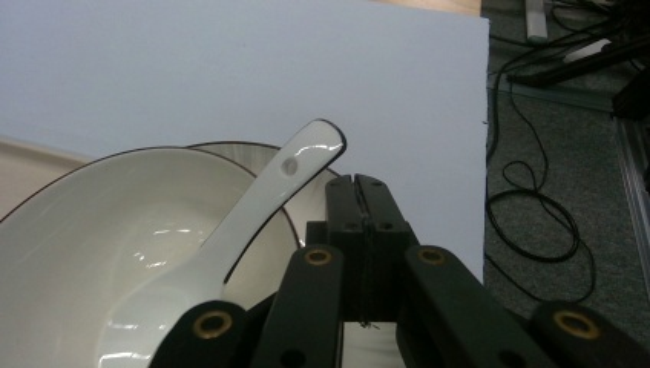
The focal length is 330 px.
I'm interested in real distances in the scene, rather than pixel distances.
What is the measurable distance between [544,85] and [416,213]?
1284mm

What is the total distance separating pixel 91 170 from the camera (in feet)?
0.43

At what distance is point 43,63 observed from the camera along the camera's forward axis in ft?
0.87

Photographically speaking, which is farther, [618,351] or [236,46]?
[236,46]

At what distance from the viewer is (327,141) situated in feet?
0.30

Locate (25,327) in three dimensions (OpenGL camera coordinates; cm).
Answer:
(-11.3, -5.4, -12.5)

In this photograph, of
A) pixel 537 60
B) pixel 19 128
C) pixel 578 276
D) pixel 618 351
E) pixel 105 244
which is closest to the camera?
pixel 618 351

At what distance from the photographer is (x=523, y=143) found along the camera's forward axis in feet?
3.52

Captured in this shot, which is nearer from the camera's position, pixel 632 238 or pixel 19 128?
pixel 19 128

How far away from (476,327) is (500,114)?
1253mm

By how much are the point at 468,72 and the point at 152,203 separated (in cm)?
24.3

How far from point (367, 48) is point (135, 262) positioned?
22.9 centimetres

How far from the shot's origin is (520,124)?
3.648ft

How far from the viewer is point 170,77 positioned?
259 millimetres

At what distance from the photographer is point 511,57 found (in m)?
1.28

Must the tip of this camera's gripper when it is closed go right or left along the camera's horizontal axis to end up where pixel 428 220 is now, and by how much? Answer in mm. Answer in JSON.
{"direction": "right", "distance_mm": 54}

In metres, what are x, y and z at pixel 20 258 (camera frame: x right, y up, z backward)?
(-0.113, -0.028, -0.123)

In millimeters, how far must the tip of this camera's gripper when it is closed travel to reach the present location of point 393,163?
118

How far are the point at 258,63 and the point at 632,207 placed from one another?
1.18 metres

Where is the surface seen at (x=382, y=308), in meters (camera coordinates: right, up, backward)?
(0.014, -0.030, -0.080)

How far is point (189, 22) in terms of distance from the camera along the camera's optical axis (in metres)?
0.29

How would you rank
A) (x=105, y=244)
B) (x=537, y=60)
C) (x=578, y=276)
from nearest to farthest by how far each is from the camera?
(x=105, y=244) → (x=578, y=276) → (x=537, y=60)

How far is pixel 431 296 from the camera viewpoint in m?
0.06

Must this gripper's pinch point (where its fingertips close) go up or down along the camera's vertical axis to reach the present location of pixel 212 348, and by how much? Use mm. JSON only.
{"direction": "down", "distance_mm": 19}

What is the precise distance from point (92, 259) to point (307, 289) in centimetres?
12.8

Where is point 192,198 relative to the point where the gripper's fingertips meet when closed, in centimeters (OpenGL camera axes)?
(-6.8, 0.0, -3.6)

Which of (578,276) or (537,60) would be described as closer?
(578,276)
